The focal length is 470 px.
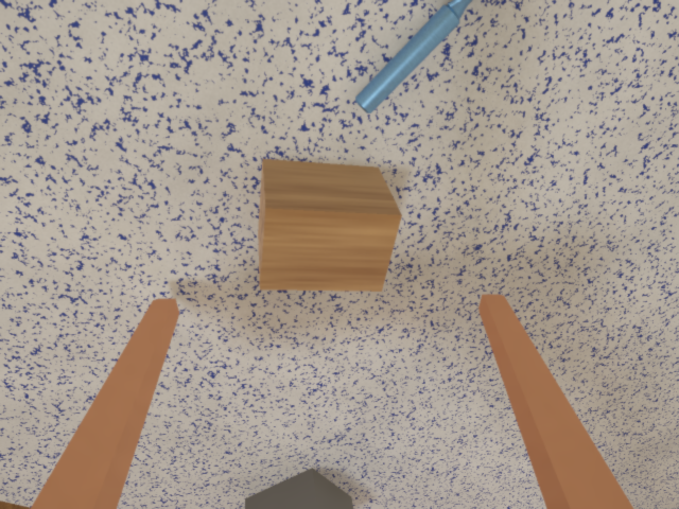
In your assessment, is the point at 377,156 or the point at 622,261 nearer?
the point at 377,156

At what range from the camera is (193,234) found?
0.166 meters

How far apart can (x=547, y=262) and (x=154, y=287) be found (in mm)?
159

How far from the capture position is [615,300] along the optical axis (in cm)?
22.2

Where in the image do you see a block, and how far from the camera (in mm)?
[325,227], 135 mm

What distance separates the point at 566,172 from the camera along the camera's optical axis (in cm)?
17.5

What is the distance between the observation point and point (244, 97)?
140mm

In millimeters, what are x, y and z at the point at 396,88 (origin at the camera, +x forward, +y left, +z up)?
(146, -17, 51)

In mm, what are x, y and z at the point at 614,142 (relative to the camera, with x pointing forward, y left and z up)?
(170, -99, 40)

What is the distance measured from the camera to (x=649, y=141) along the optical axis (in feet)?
0.565

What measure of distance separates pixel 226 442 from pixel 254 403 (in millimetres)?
34

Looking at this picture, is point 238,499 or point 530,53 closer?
point 530,53

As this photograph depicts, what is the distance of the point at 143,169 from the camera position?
149mm

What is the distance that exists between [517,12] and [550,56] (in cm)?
1.9

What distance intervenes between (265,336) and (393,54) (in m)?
0.121

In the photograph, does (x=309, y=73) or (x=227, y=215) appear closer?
(x=309, y=73)

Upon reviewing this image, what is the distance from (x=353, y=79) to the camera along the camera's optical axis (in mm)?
142

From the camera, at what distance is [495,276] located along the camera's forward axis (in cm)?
20.1
